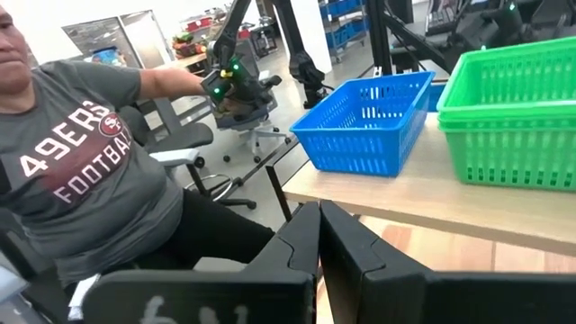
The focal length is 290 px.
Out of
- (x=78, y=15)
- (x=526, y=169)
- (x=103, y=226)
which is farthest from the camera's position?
(x=78, y=15)

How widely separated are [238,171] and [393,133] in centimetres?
212.2

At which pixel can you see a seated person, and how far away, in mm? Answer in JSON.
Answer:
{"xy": [90, 162], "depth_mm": 591}

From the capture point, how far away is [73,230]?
606 mm

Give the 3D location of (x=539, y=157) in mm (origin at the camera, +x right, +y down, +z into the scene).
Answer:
(184, -4, 216)

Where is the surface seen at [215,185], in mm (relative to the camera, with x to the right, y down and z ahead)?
(-518, 157, 2066)

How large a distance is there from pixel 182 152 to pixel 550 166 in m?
1.068

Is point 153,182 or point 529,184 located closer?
point 529,184

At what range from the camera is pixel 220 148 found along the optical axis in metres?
2.844

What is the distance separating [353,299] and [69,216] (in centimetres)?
70.6

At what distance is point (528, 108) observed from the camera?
199 mm

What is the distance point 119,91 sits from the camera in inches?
27.29

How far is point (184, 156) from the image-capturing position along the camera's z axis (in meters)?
1.055

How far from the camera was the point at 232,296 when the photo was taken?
0.035 meters

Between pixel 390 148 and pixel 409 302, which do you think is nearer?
pixel 409 302

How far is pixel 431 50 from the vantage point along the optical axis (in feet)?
2.387

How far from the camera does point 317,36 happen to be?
151.39 inches

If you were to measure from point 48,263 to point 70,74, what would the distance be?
0.600 meters
